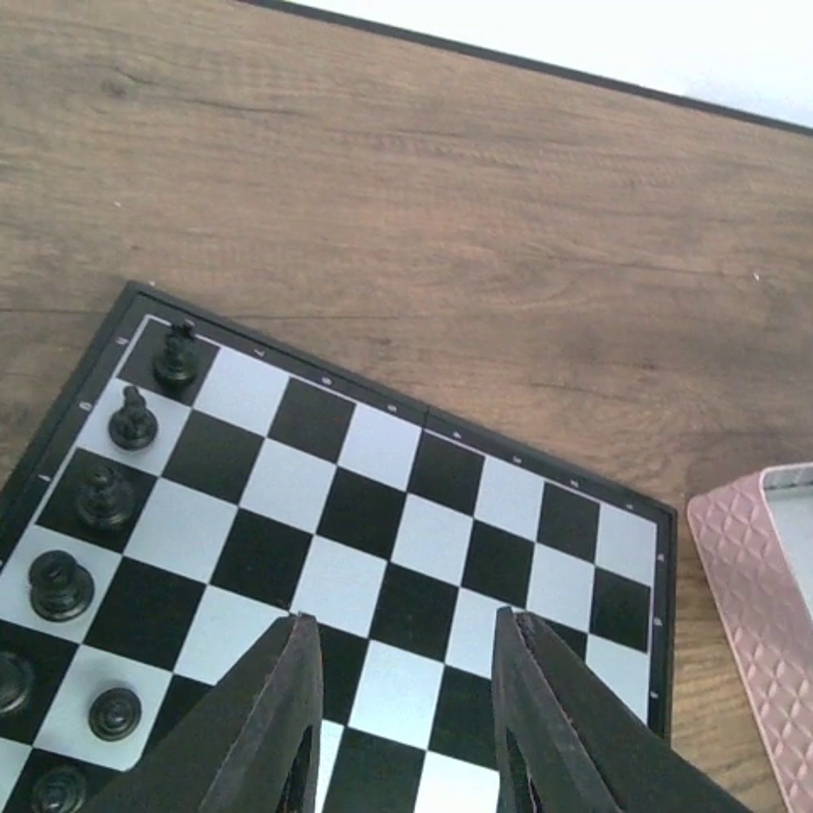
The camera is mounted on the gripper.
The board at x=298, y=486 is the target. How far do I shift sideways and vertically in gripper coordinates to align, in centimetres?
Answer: Left: 4.4 cm, then down: 6.9 cm.
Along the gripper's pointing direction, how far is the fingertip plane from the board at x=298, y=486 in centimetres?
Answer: 16.0 cm.
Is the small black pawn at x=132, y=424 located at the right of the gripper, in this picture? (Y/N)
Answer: N.
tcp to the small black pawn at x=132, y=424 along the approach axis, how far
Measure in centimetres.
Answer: 13.9 cm.
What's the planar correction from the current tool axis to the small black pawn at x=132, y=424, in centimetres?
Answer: Left: 9.7 cm, then down: 3.1 cm.
